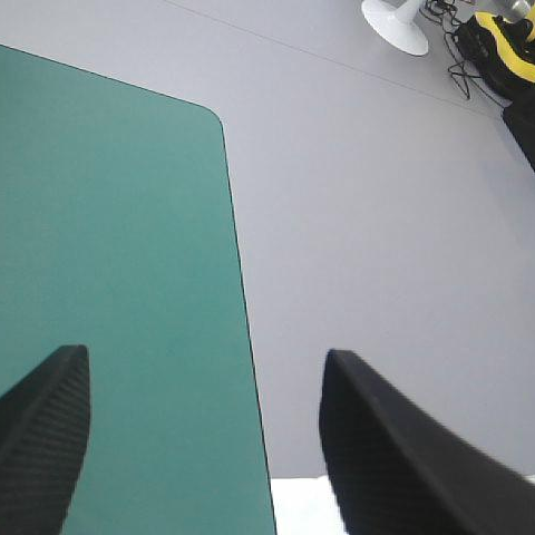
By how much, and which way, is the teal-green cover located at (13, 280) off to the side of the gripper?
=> Left 0.175 meters
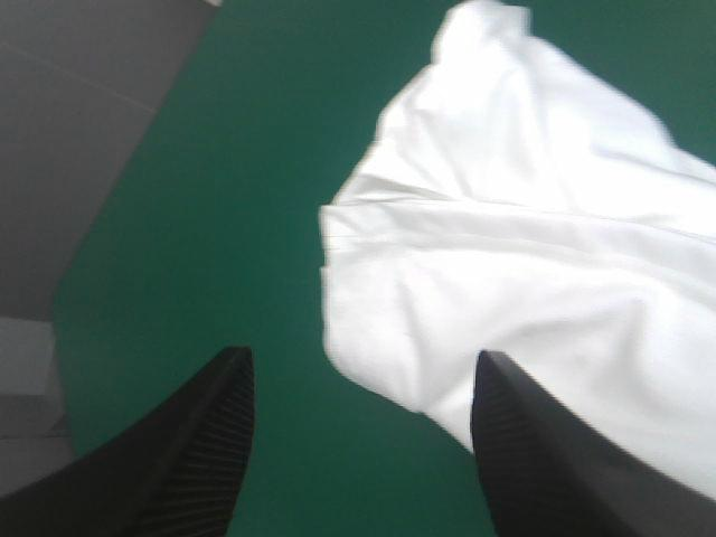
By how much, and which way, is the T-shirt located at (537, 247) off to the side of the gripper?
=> Right 0.082 meters
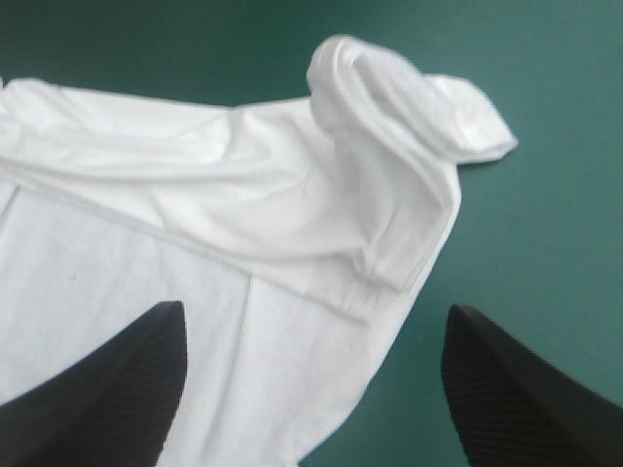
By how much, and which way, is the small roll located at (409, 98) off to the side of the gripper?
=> Right 0.068 meters
